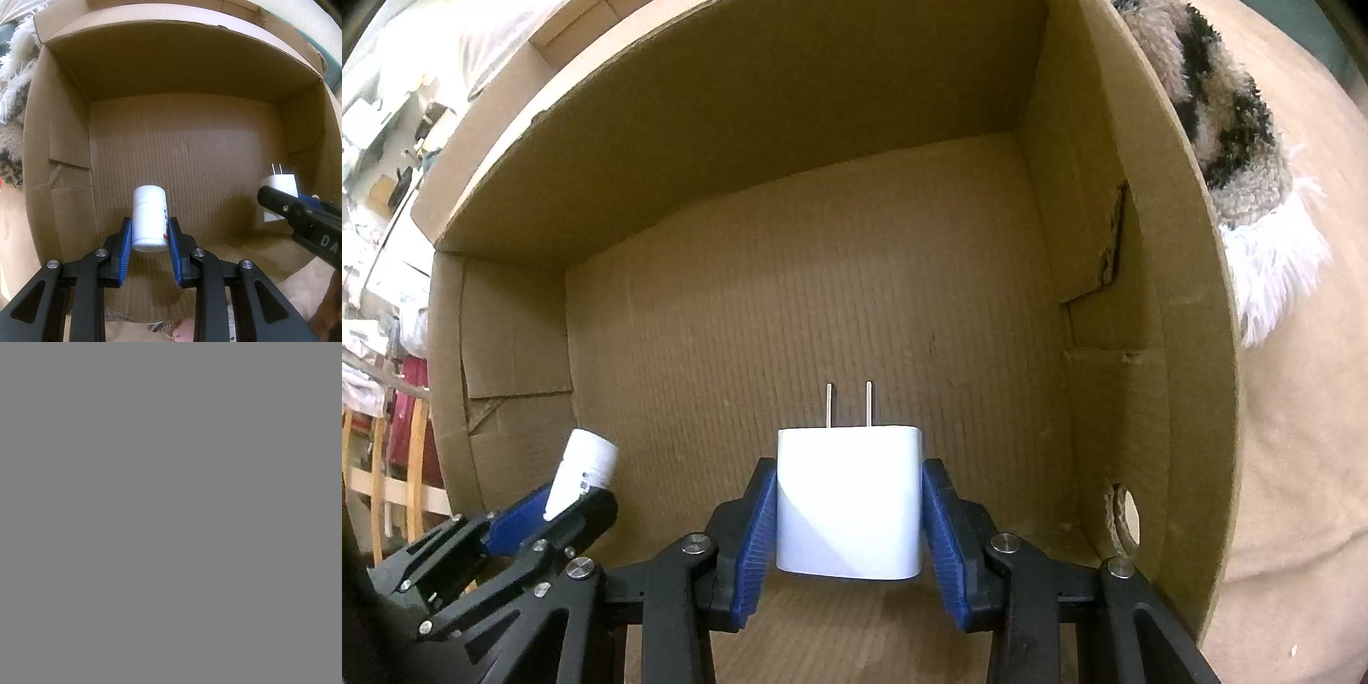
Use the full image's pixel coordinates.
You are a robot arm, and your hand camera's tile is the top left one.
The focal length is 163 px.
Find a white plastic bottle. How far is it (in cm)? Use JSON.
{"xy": [149, 218], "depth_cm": 10.3}
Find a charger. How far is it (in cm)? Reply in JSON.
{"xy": [280, 184], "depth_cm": 10.9}
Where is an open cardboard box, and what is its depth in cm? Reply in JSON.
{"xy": [186, 147], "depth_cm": 16.6}
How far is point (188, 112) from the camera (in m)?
0.165
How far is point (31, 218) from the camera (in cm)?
6.3
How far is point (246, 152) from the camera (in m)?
0.167
